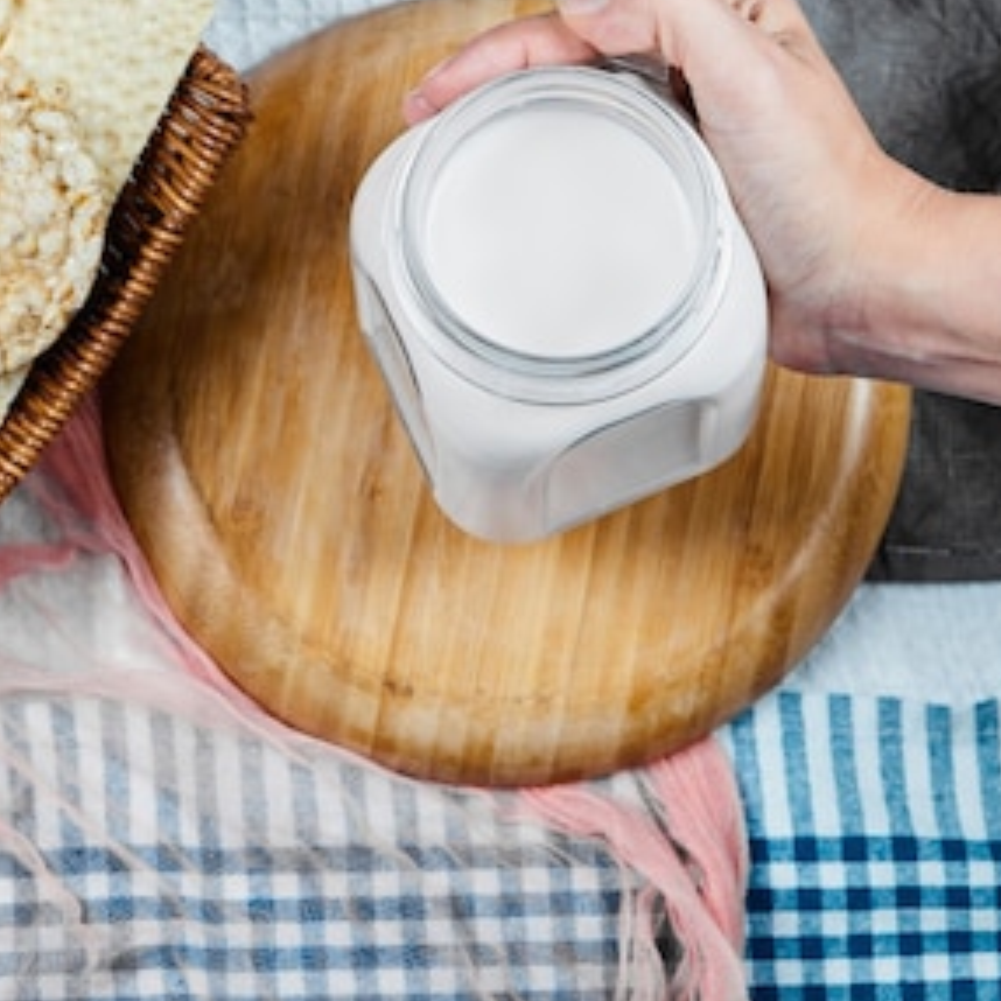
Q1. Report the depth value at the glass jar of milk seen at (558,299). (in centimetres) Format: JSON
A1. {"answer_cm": 86.5}

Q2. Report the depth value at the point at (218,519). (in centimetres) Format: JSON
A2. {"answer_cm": 100.8}

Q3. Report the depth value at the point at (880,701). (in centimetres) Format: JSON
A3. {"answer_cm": 109.2}

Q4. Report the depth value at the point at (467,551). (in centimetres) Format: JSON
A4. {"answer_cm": 100.0}

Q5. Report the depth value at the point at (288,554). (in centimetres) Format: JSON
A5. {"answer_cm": 100.5}

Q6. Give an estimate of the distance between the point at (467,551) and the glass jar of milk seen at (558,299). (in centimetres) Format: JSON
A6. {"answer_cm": 15.3}

